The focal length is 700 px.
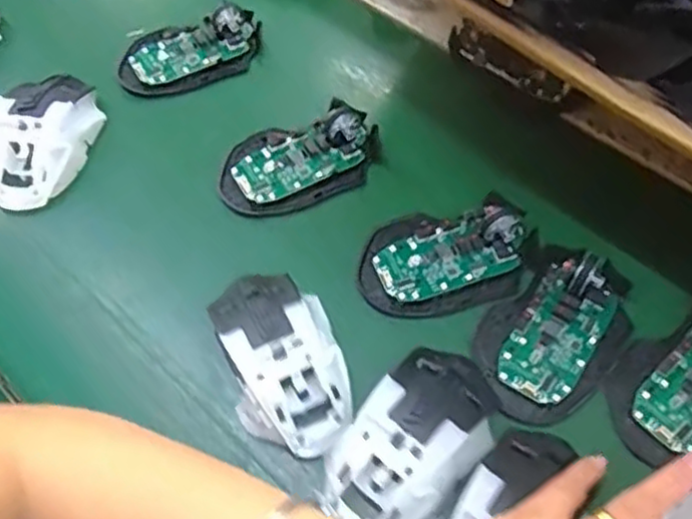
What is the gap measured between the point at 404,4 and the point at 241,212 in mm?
254

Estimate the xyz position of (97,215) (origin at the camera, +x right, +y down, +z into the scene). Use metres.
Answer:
(-0.174, -0.031, 0.487)

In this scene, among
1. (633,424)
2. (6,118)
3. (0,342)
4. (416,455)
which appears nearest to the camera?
(416,455)

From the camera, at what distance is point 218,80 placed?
1.790 ft

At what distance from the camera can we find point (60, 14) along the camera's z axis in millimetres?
616

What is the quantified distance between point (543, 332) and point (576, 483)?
0.10 meters

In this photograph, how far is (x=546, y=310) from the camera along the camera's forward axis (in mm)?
425

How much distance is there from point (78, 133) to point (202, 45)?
0.12 metres

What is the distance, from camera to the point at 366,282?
44.7cm

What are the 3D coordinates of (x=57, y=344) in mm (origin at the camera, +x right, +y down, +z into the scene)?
(-181, 53, 438)

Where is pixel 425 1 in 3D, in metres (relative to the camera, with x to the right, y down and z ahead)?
(0.069, -0.222, 0.598)

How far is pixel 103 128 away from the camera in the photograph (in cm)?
52.4

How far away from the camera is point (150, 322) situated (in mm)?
440

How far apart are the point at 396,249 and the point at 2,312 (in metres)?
0.26

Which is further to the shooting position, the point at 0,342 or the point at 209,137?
the point at 209,137

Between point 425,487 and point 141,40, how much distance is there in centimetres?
41.5

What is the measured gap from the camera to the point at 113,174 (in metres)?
0.51

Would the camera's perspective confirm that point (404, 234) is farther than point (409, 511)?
Yes

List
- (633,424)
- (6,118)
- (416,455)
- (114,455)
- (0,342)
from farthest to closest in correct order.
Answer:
(6,118) > (0,342) > (633,424) > (416,455) > (114,455)

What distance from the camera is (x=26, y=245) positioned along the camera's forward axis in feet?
1.56

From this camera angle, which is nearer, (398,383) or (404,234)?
(398,383)

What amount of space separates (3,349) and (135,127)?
18.9 centimetres

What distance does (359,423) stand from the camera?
14.49 inches
